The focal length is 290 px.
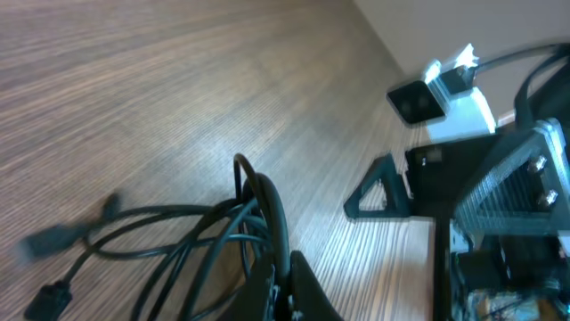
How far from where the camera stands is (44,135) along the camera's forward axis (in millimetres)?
190

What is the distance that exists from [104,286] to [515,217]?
250 millimetres

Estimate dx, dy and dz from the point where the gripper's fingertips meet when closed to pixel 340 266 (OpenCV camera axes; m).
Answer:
(0.064, 0.086, 0.235)

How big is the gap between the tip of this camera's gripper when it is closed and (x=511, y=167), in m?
0.15

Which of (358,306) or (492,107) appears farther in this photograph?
(492,107)

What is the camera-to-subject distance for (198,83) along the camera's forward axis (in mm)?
298

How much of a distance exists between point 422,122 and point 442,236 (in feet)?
1.21

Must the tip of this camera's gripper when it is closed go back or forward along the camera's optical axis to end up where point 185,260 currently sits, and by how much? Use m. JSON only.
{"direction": "forward", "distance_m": 0.121}

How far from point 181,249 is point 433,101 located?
22.5 centimetres

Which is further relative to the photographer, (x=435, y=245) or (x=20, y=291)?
(x=435, y=245)

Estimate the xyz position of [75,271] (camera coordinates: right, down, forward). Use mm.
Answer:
(-127, 66, 172)

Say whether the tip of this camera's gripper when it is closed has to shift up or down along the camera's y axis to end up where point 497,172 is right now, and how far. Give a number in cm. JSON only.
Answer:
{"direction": "up", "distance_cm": 2.8}

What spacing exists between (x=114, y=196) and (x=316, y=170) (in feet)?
0.76

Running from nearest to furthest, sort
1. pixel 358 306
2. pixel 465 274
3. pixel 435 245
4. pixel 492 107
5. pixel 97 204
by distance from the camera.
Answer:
pixel 97 204
pixel 358 306
pixel 465 274
pixel 435 245
pixel 492 107

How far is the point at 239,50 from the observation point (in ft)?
1.20

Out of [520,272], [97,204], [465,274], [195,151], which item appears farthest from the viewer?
[465,274]

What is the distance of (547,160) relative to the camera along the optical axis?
165mm

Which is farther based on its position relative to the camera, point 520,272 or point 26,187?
point 520,272

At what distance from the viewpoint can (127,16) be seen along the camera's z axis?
0.897ft

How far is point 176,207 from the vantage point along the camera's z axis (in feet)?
0.75

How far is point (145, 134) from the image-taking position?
0.24 meters

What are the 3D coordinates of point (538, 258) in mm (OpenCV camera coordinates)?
(335, 128, 379)

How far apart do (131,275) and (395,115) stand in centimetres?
60.6

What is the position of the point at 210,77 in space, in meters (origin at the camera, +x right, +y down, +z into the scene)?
(-0.081, -0.092, 0.313)

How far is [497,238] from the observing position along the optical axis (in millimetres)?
438

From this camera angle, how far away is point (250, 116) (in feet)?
1.08

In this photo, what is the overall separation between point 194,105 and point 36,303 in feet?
0.62
